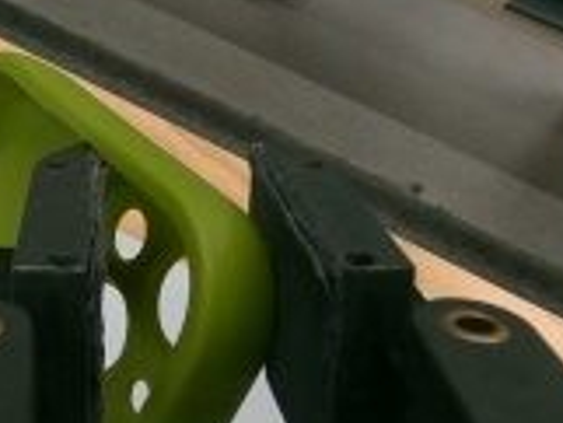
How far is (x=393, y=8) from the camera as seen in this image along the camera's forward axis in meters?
1.992

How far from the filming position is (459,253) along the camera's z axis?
4.708ft

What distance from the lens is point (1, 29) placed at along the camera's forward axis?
1.373 m

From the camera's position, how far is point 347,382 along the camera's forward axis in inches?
3.20

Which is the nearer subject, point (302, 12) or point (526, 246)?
point (526, 246)

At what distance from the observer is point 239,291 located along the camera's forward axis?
0.089 metres

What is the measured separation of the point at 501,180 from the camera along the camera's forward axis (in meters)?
1.639

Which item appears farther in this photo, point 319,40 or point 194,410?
point 319,40

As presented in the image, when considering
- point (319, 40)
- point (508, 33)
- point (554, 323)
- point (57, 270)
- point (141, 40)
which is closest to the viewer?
point (57, 270)

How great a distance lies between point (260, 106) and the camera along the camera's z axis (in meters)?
1.507

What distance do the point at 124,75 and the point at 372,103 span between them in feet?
1.774

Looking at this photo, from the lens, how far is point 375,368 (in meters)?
0.082

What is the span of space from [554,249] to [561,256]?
1.7 centimetres

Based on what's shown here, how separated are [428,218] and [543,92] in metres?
0.676

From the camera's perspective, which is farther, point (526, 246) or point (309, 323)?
point (526, 246)

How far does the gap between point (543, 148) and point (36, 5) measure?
43.98 inches

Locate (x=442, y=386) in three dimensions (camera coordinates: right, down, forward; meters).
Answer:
(0.013, 0.015, 0.069)

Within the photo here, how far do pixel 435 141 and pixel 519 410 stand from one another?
5.289ft

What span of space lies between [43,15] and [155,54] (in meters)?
0.239

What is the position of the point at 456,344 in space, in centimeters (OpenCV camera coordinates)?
(1.5, 1.2, 7.3)

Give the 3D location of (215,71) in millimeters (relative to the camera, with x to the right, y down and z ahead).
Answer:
(-137, -283, 1529)

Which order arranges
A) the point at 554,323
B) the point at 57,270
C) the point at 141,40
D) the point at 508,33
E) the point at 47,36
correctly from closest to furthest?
the point at 57,270 < the point at 554,323 < the point at 47,36 < the point at 141,40 < the point at 508,33

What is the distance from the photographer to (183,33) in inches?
62.32
